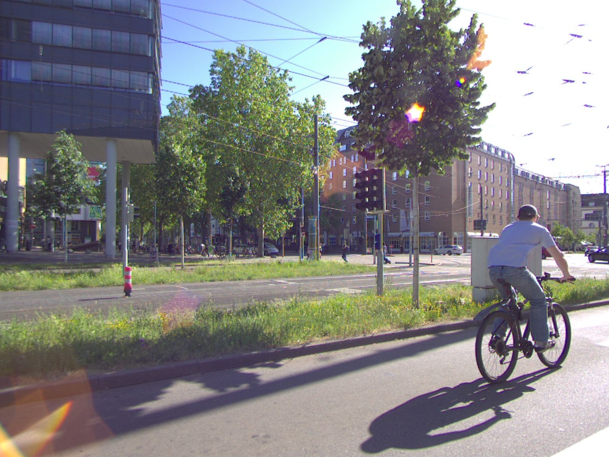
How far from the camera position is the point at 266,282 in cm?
1519

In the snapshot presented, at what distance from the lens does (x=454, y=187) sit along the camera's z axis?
77.5 m

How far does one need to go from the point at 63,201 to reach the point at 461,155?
2567 cm

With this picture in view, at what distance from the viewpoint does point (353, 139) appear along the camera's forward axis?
8.86m

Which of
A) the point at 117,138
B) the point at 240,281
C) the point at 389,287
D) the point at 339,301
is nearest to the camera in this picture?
the point at 339,301

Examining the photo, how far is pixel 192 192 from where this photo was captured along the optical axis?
61.2 feet

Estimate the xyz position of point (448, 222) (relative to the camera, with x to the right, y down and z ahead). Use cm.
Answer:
(2605, -100, 7565)

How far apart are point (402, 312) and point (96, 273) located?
39.9 feet

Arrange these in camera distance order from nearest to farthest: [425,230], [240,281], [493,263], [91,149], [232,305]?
1. [493,263]
2. [232,305]
3. [240,281]
4. [91,149]
5. [425,230]

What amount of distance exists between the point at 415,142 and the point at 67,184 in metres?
24.5

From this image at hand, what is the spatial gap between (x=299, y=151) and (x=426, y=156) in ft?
109

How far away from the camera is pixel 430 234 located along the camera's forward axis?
259ft

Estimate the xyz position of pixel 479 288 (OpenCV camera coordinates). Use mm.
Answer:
(1839, 611, 4407)

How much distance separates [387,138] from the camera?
8402 mm

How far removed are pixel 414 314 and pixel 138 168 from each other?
184 feet

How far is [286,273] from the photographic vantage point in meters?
18.7

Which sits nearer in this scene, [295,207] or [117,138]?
[117,138]

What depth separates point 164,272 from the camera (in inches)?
656

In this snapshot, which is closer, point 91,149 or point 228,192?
point 228,192

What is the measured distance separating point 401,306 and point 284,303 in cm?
251

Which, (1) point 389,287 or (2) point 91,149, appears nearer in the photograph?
(1) point 389,287

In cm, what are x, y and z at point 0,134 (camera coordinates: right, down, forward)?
(-2576, -761, 3276)

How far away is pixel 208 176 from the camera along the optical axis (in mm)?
36324
